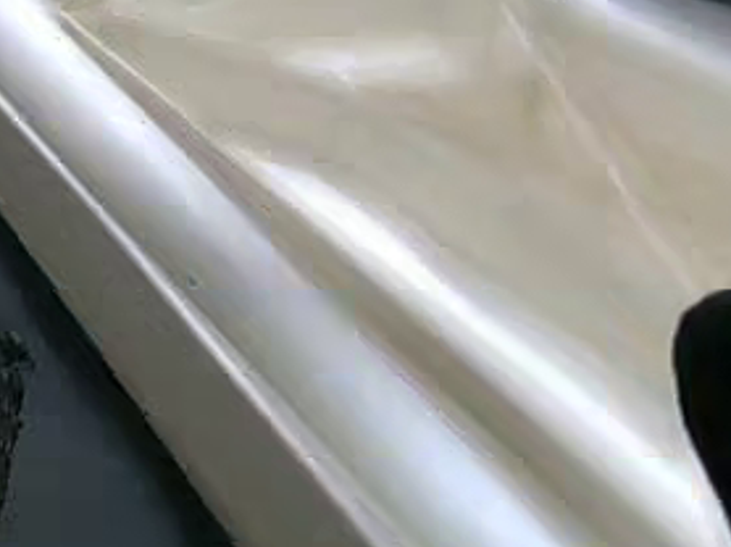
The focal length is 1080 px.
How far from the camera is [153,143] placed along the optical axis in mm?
272

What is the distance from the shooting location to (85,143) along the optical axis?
0.275 m

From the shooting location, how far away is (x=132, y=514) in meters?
0.206

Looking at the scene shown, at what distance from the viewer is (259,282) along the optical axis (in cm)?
22.3

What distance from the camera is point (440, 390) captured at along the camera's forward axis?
20.6 centimetres

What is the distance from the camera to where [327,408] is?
196 millimetres

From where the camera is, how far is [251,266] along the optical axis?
0.227 m

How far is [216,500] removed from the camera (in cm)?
20.8

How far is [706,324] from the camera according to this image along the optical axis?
10.0 centimetres
